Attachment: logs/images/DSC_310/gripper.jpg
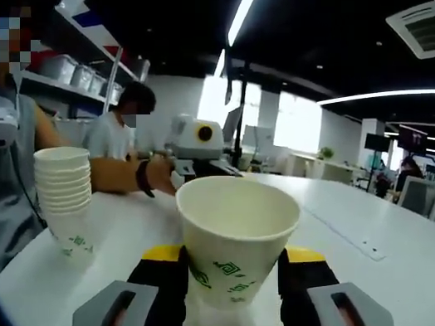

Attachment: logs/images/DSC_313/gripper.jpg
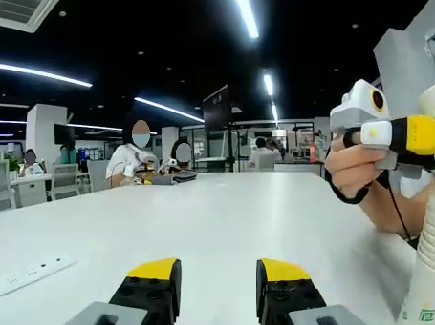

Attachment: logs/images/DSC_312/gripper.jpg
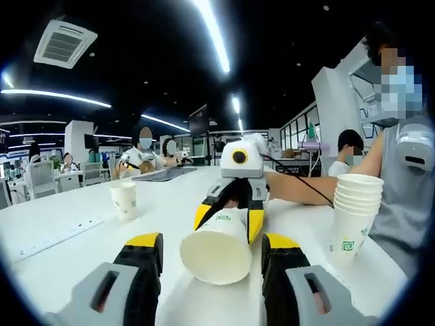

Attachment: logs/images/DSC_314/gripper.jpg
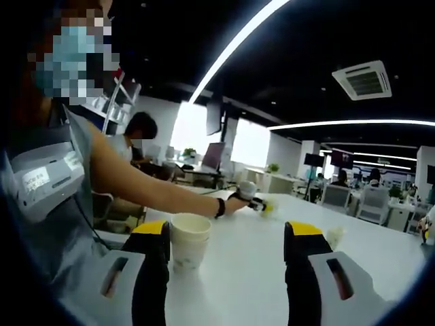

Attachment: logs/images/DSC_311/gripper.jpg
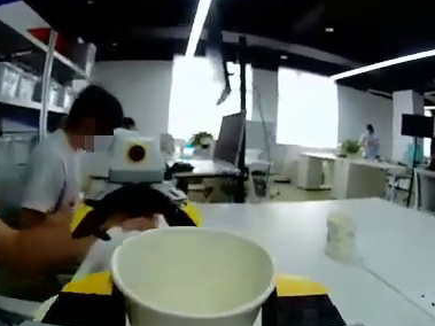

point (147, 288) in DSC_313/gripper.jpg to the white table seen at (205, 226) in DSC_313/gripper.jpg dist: 40.2 cm
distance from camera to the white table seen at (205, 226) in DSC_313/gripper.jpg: 46.8 cm
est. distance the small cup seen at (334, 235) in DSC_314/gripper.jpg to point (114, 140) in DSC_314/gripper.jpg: 131.9 cm
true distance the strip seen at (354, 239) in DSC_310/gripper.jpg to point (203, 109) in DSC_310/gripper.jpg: 504.8 cm
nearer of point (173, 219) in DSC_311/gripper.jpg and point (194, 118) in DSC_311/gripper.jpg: point (173, 219) in DSC_311/gripper.jpg
